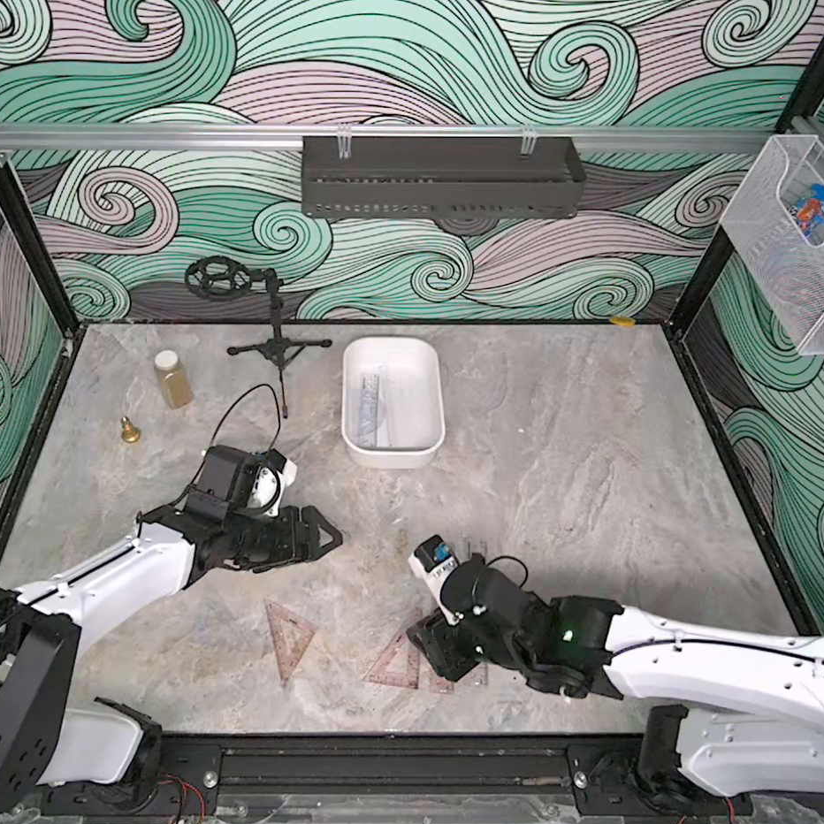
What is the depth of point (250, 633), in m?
0.863
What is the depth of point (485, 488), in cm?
100.5
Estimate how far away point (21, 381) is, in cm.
111.7
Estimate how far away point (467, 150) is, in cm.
96.4
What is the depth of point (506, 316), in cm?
127.2
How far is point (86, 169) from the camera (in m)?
1.029
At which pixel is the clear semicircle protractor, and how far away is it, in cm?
(370, 406), 110.7 cm
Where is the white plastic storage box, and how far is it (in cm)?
(394, 387), 113.6 cm
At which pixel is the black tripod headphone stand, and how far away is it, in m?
(219, 278), 0.955 m
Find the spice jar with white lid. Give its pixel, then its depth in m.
(177, 392), 1.087 m
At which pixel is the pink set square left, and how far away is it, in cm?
(292, 637), 85.6 cm
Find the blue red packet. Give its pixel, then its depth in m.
(812, 210), 0.853 m
